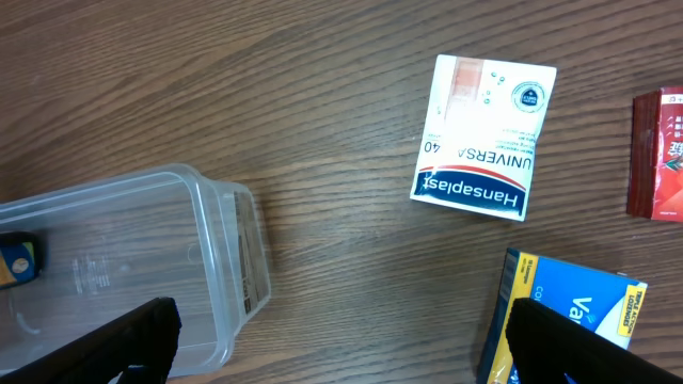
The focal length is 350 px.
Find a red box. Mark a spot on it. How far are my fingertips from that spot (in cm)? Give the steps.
Where the fingertips would meet: pixel (337, 317), depth: about 9.5 cm
Red box: pixel (655, 190), depth: about 22.7 cm
Forward = object depth - fingertip depth = 22.7 - 9.5 = 13.2 cm
Right of the fingertips: about 21.0 cm
Down from the fingertips: about -3.5 cm
Total distance = sqrt(forward^2 + right^2 + down^2) = sqrt(13.2^2 + 21.0^2 + (-3.5)^2) = 25.0 cm
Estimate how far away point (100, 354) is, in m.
0.066
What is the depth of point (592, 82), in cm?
25.9
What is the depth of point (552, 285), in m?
0.238
